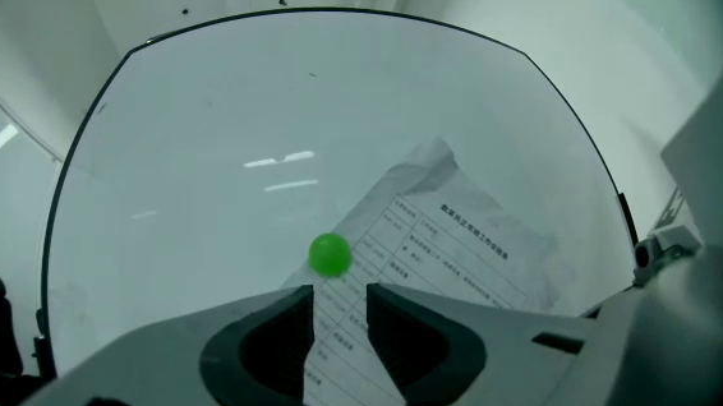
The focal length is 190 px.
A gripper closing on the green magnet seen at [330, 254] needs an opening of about 3 cm.
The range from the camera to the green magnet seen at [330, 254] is 14 cm.
